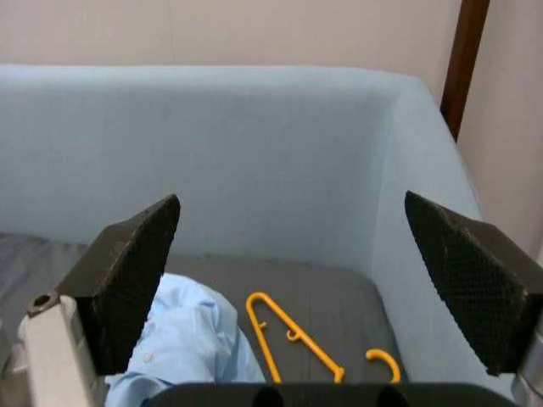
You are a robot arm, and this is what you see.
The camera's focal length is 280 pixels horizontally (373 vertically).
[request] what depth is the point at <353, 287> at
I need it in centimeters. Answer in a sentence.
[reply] Seen from the camera, the point at <353, 287> lies at a depth of 64.9 centimeters.
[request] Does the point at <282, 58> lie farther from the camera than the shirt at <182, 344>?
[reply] Yes.
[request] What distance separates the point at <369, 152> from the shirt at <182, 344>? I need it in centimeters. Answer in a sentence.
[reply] The estimated distance from the shirt at <182, 344> to the point at <369, 152> is 51.0 centimeters.
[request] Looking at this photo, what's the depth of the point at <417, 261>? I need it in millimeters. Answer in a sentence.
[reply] The camera sees the point at <417, 261> at a depth of 455 millimeters.
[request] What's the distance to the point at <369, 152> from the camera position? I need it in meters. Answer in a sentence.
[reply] From the viewpoint of this photo, the point at <369, 152> is 0.652 meters away.
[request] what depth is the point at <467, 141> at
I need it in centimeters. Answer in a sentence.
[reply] The point at <467, 141> appears at a camera distance of 78.9 centimeters.
